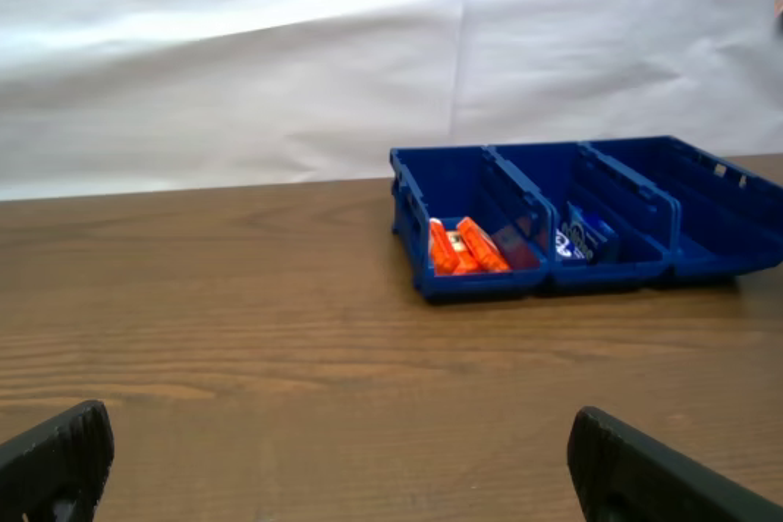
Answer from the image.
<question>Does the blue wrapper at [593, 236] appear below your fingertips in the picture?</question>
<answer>no</answer>
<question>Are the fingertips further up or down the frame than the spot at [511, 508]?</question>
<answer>up</answer>
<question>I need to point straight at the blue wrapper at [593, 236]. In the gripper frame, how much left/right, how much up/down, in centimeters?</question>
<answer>right by 20.8 centimeters, down by 9.2 centimeters</answer>
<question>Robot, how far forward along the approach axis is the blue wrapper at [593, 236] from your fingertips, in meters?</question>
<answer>0.320 meters</answer>
